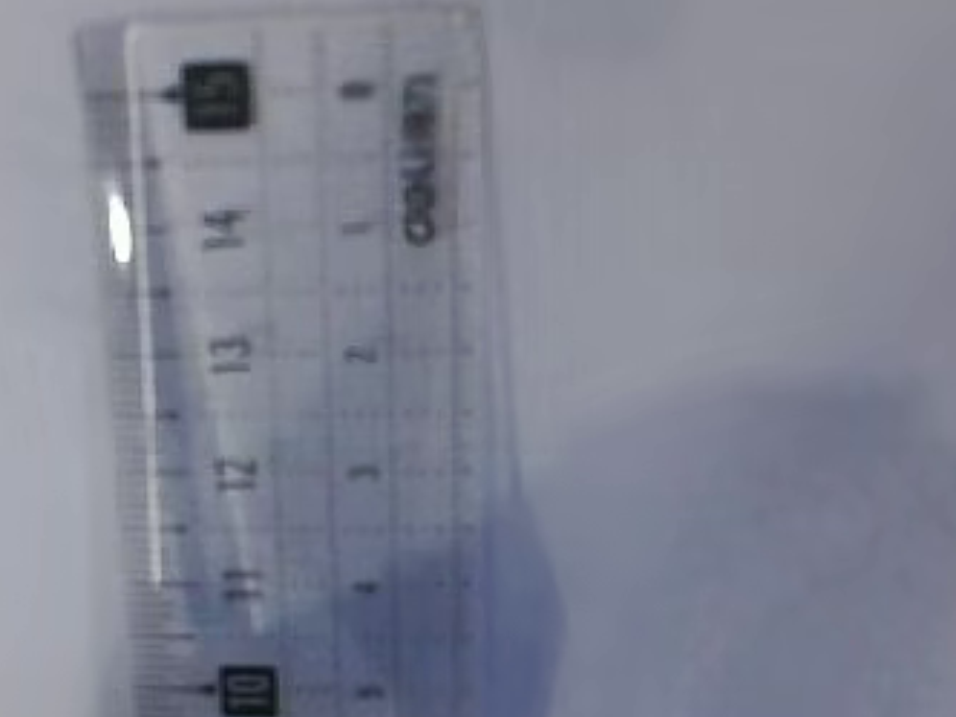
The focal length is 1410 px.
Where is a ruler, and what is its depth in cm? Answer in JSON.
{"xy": [292, 159], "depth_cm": 10.9}
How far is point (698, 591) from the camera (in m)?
0.12
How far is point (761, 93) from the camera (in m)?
0.10
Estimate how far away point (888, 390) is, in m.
0.11
